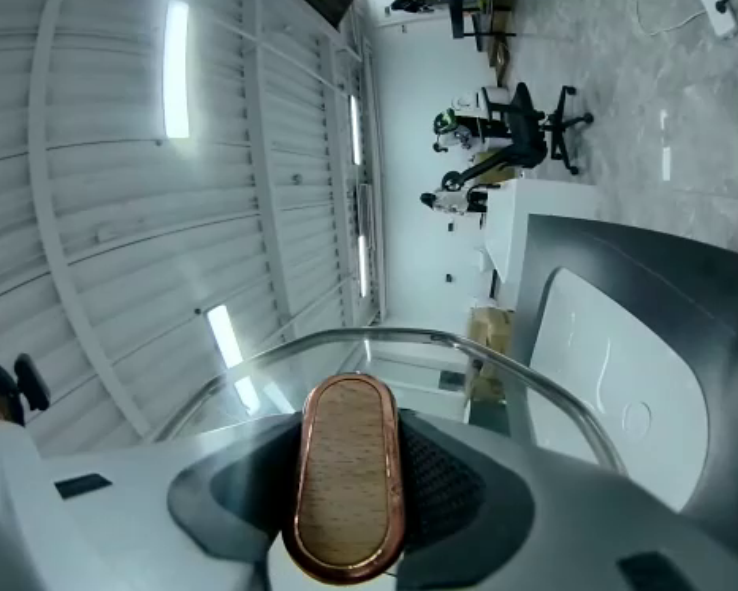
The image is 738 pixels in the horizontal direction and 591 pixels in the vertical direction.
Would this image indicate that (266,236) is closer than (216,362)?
No

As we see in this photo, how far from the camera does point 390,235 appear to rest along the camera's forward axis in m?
5.19

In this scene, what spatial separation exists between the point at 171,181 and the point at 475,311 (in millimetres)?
3632

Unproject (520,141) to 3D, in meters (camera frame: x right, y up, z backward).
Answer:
(1.090, 1.089, -1.389)

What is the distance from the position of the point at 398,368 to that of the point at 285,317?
2.56 m

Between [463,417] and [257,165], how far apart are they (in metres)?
4.32

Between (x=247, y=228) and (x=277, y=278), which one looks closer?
(x=247, y=228)

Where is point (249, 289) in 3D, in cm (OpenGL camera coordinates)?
(-128.3, 6.9, -238.5)

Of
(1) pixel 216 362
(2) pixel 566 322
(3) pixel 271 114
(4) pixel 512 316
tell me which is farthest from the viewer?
(4) pixel 512 316

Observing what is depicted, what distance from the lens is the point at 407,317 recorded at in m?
5.85

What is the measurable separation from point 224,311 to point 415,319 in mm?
4715

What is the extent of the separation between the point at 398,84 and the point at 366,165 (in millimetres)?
1795

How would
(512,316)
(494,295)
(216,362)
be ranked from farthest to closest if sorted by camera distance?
(494,295)
(512,316)
(216,362)

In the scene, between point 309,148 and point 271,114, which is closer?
point 271,114

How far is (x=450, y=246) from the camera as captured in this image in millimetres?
4886

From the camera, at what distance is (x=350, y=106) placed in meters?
3.40

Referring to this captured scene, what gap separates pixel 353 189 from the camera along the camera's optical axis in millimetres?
4445

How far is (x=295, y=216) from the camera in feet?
9.83

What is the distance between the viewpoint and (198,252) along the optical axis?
1.77 meters

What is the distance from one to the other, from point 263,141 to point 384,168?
313.6 centimetres

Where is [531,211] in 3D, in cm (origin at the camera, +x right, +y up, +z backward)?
(108.0, 55.4, -138.3)

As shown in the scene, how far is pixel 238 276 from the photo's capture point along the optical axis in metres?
2.23

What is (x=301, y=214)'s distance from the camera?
3128 mm
